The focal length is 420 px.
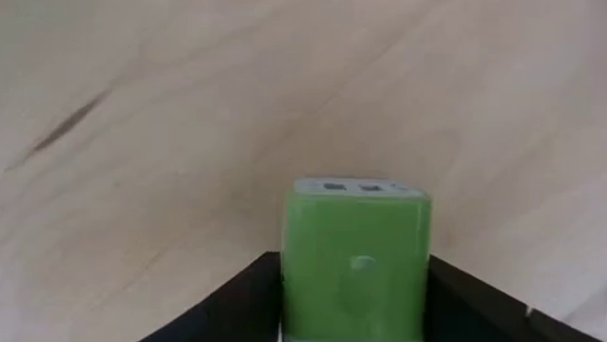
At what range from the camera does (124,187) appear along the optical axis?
0.376 ft

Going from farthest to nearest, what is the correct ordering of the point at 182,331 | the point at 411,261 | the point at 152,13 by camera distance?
the point at 152,13, the point at 411,261, the point at 182,331

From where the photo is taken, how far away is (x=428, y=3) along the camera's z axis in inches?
4.49

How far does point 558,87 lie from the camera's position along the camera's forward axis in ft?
0.387

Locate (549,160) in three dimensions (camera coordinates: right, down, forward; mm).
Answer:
(70, -3, 120)

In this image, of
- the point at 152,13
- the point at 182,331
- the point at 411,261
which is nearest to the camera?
the point at 182,331

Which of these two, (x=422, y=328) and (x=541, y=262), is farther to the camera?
(x=541, y=262)

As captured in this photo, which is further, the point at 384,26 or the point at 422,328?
the point at 384,26

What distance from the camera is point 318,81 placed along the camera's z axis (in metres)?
0.115

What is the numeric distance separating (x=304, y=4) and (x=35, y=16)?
2.76 inches

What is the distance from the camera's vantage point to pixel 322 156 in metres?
0.117

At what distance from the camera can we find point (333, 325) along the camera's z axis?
3.46 inches

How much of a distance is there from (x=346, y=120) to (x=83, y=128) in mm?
72

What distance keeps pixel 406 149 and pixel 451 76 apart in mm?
23

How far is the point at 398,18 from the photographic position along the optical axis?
0.114 m

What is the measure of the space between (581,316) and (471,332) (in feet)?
0.266

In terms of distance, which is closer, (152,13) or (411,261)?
(411,261)

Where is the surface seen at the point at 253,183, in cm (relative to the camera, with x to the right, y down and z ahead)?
(-1.4, 0.4, 11.7)

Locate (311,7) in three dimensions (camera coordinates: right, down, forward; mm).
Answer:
(2, -43, 113)

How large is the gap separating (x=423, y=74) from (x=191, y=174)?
0.227 ft

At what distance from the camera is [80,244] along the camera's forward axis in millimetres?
115

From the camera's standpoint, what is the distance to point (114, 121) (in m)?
0.113

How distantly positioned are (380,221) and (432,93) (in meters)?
0.048
